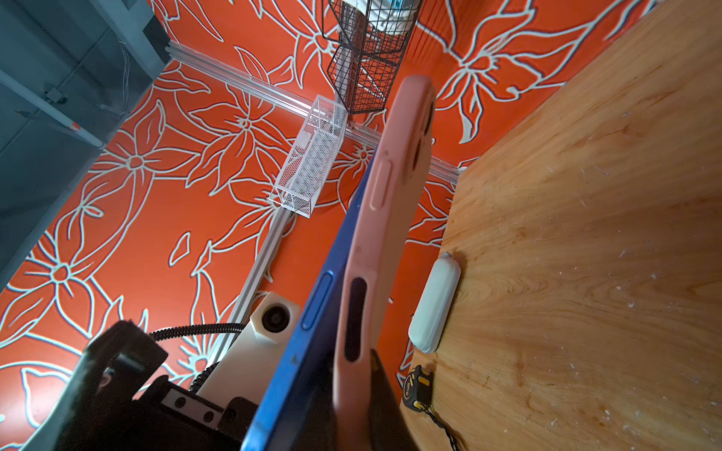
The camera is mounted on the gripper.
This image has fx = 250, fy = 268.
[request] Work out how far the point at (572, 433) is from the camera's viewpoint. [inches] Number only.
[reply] 8.8
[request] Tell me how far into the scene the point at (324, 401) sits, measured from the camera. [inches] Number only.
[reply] 2.7
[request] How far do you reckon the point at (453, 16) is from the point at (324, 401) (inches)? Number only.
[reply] 21.5
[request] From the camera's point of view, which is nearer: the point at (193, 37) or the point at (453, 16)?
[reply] point at (453, 16)
